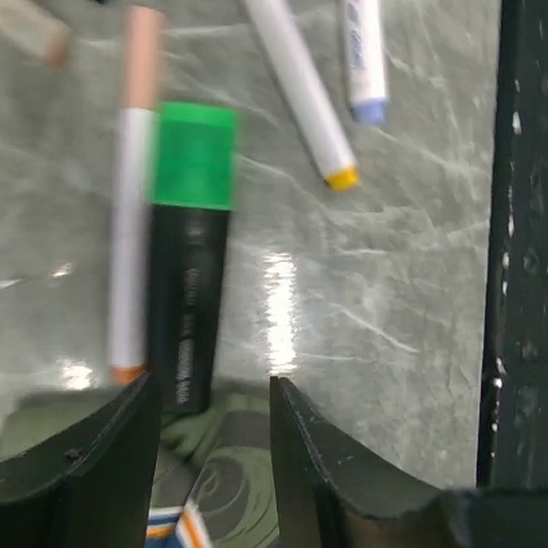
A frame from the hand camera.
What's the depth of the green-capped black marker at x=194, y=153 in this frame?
Close to 168 millimeters.
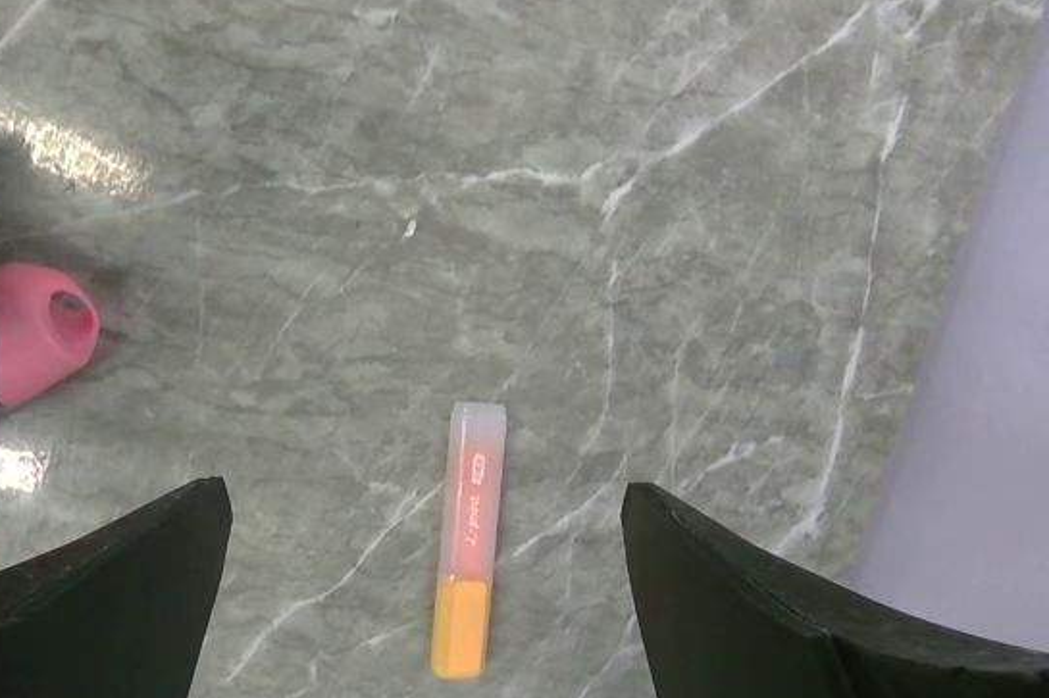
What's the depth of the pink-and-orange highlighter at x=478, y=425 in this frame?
Close to 311 millimeters.
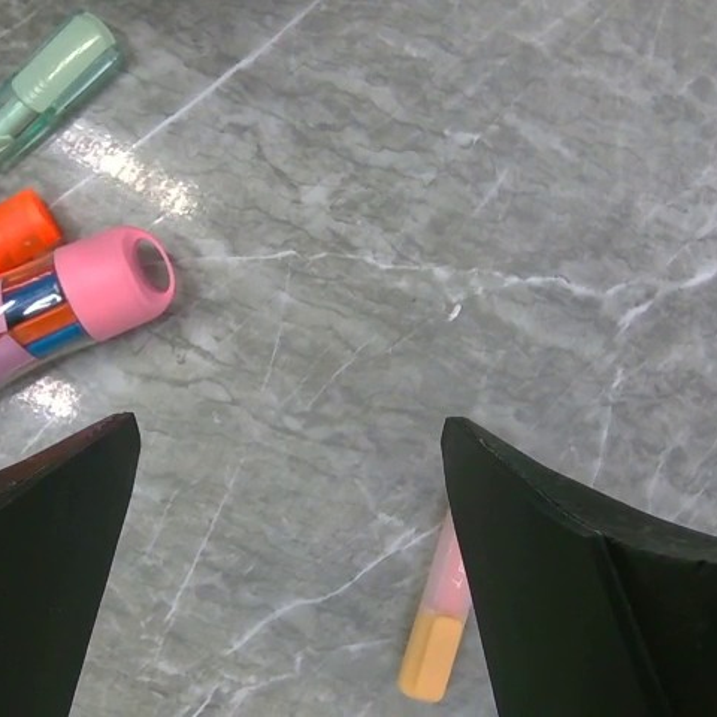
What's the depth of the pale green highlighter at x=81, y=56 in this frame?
Close to 256 millimeters.
